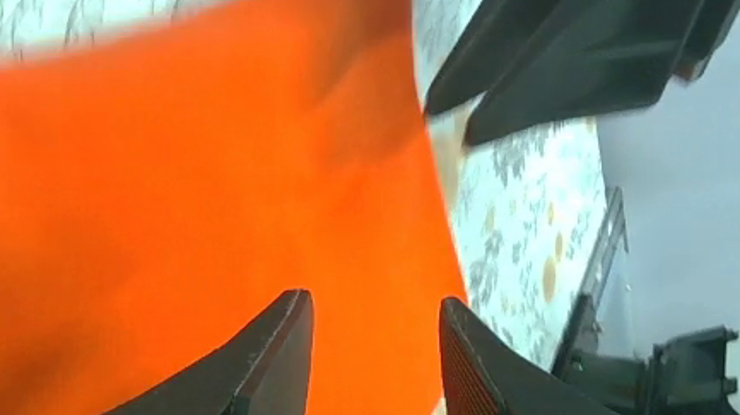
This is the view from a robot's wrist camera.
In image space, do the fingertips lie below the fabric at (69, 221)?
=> Yes.
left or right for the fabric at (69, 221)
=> Left, that's it.
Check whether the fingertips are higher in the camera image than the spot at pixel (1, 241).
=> No.
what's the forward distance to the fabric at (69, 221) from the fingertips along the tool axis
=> Still 1.8 cm.
